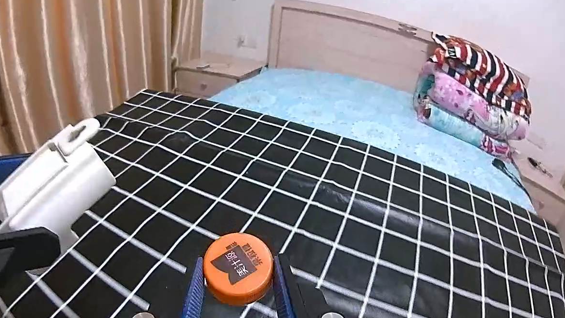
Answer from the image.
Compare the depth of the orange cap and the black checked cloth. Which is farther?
the black checked cloth

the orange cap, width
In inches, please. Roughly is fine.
1 inch

